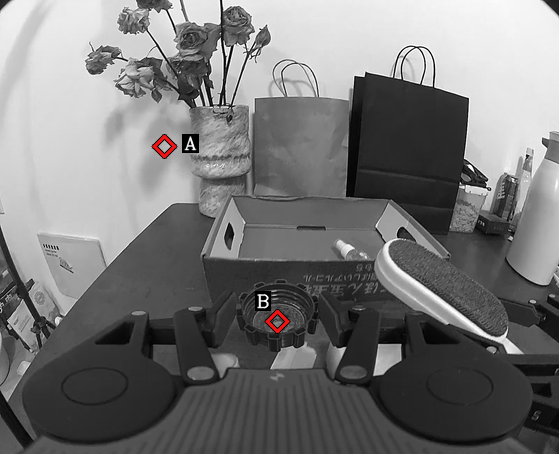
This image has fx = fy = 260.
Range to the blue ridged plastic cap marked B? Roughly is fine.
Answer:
15 cm
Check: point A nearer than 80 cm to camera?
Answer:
Yes
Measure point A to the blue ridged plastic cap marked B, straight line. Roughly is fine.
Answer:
61 cm
